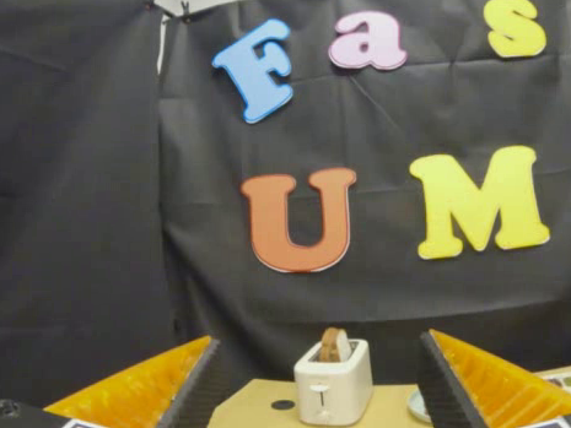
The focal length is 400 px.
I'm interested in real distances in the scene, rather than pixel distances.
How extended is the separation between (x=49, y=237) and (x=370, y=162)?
2.802ft

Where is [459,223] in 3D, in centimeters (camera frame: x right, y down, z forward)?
(43.7, 3.3, 94.7)

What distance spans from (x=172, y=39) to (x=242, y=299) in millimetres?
1063

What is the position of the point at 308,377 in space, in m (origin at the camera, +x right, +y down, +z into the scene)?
(0.039, 0.361, 0.716)

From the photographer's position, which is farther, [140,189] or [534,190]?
[140,189]

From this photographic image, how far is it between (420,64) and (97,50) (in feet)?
3.16

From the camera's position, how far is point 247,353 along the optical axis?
1.08 meters

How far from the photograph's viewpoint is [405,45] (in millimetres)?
1062

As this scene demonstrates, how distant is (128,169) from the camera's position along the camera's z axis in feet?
3.56

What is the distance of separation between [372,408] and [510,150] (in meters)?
0.81

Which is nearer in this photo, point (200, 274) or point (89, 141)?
point (89, 141)

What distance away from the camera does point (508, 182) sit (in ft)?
3.03

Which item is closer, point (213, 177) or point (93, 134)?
point (93, 134)

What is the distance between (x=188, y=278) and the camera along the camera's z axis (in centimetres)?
114.7

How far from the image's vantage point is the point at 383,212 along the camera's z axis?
3.311 feet

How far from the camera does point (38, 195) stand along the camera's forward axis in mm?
854

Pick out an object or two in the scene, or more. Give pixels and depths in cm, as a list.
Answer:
- white toaster (333, 382): 70.2 cm

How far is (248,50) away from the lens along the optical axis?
3.991 ft
